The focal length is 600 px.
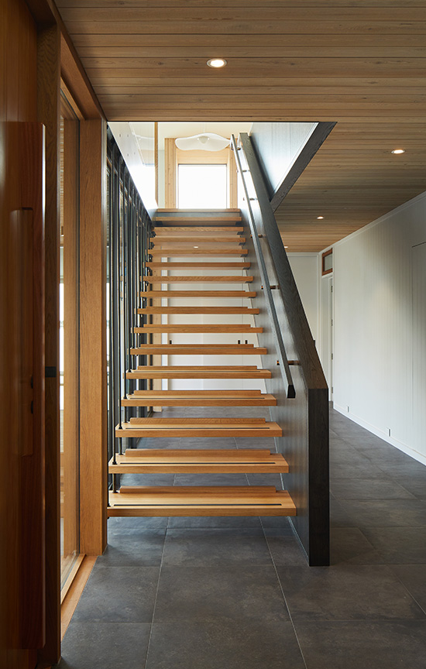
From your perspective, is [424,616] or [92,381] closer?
[424,616]

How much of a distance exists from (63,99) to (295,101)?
1.19 metres

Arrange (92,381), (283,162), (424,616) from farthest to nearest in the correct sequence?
(283,162), (92,381), (424,616)

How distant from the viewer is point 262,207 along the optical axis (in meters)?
5.31

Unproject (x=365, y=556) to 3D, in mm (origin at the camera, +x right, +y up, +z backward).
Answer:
(851, -1235, -3333)

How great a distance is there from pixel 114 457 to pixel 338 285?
5.56m

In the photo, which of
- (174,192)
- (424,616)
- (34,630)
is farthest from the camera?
(174,192)

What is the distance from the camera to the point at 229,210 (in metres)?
7.80

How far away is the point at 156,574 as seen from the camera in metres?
3.06

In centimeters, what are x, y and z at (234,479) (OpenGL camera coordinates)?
(17, -118, -488)

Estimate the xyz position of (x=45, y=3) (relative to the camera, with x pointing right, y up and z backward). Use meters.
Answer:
(-0.59, 1.17, -2.11)

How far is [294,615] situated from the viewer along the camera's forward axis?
263cm

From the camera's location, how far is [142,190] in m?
6.16

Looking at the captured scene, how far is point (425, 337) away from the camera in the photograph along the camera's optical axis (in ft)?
18.1

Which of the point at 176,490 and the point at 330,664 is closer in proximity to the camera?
the point at 330,664

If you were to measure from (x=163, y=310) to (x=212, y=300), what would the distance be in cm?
477

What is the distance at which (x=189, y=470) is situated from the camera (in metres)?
3.82

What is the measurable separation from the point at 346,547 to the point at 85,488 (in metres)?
1.53

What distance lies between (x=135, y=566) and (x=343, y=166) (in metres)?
3.26

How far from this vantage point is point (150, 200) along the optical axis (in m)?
6.93

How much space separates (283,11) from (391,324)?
468cm

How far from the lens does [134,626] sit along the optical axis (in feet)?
8.31

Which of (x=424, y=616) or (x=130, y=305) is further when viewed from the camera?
(x=130, y=305)
